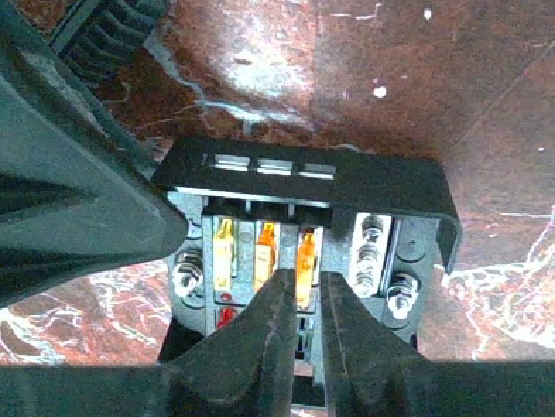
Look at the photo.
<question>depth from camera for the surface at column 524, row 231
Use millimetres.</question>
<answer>179 millimetres</answer>
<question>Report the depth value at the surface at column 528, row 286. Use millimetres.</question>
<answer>190 millimetres</answer>
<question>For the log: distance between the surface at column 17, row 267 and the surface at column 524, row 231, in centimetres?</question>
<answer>15.0 centimetres</answer>
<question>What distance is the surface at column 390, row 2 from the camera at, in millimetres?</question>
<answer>146 millimetres</answer>
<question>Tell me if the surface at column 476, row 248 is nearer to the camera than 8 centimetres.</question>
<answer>no</answer>
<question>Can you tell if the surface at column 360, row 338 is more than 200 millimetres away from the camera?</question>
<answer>no</answer>
